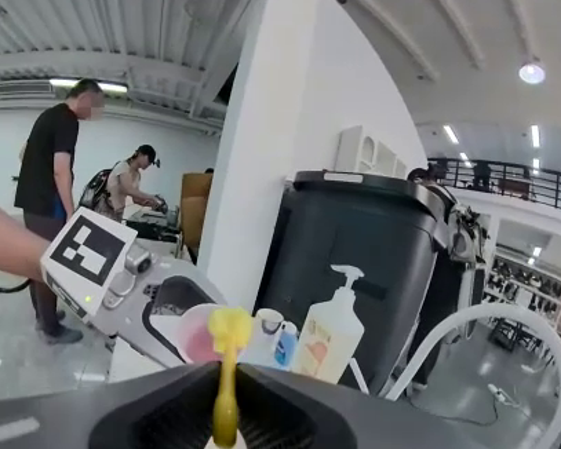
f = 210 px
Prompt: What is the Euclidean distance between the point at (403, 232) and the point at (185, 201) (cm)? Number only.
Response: 163.0

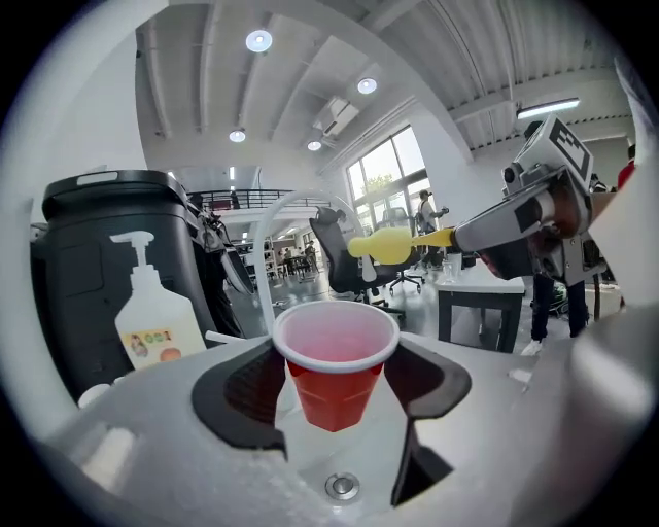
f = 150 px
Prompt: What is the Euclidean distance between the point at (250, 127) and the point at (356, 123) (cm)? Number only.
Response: 351.2

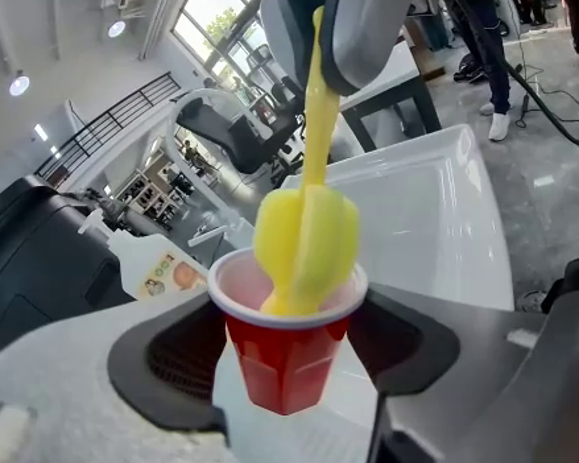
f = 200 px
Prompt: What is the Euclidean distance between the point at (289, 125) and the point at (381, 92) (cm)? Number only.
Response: 68.8

